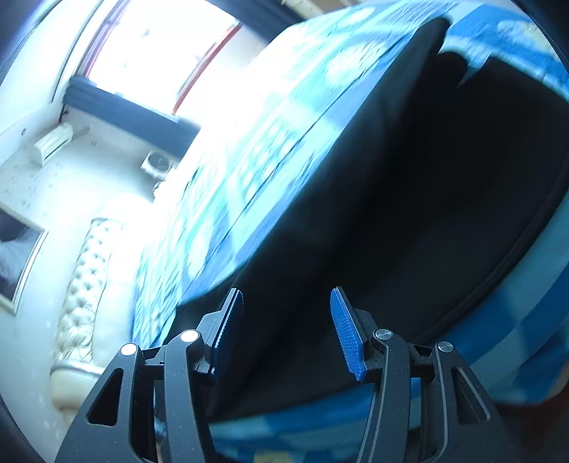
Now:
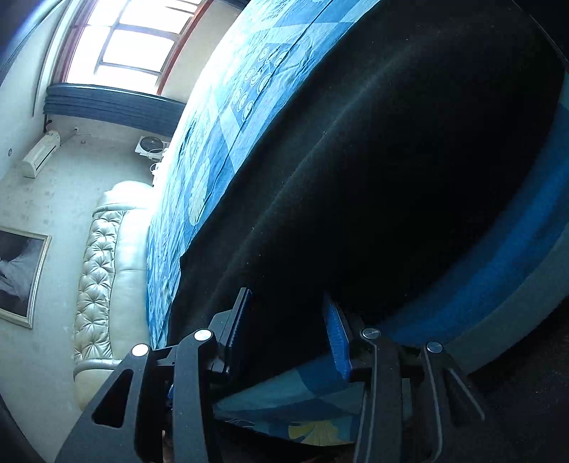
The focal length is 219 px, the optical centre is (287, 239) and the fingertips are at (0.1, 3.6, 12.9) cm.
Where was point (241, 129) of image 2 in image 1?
[243, 211]
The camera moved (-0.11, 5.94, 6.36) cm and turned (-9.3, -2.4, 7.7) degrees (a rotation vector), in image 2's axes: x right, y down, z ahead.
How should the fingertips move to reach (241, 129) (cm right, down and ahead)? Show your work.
Same point in image 1: (243, 211)
Lens distortion: too large to triangulate
Depth by eye ≈ 27.0 cm
Right of the camera ≈ -6.3 cm
Down from the camera ≈ -15.1 cm
From the fingertips = (right, down, depth) - fingertips = (-6.3, -15.1, 27.0) - (0.1, 3.6, 12.9) = (-6.4, -18.7, 14.1) cm
Would the fingertips close on that exact spot? no
